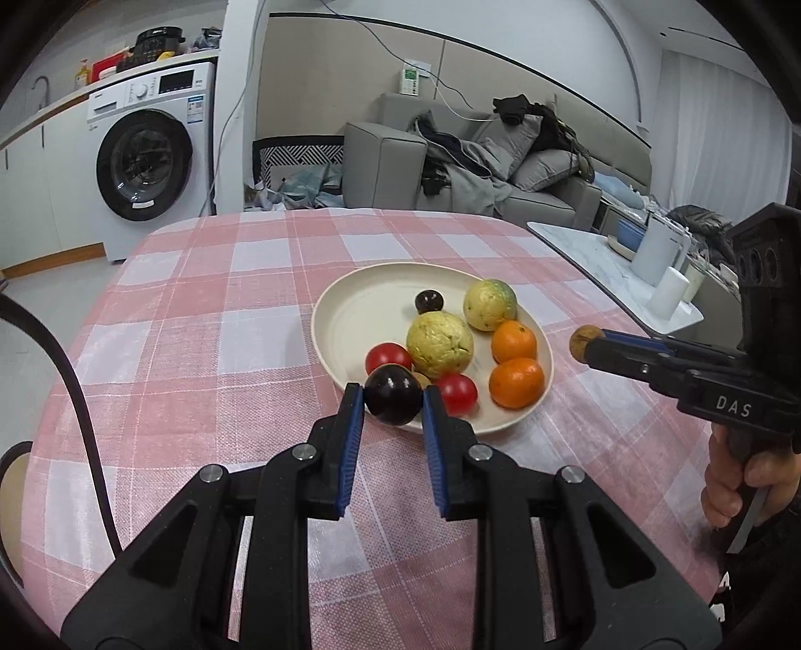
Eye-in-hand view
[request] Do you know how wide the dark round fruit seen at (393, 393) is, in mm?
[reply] 25 mm
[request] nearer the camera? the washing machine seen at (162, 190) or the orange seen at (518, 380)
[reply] the orange
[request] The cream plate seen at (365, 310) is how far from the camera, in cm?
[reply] 27.7 cm
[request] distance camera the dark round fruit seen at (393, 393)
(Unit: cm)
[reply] 11.4 cm
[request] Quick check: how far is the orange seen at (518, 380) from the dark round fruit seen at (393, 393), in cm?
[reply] 11.5 cm
